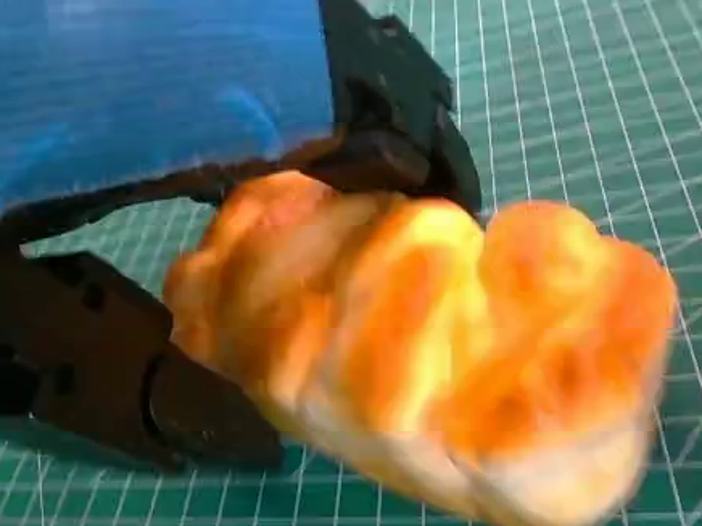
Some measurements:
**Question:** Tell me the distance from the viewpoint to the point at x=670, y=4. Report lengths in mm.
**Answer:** 218 mm.

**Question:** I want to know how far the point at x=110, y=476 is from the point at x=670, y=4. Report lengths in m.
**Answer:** 0.230 m.

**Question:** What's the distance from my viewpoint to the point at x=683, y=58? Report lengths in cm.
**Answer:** 19.7 cm.

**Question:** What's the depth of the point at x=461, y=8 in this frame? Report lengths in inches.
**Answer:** 10.4 in.

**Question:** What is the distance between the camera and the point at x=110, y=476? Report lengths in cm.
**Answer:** 15.9 cm.

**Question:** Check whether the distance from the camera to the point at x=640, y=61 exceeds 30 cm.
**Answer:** No.

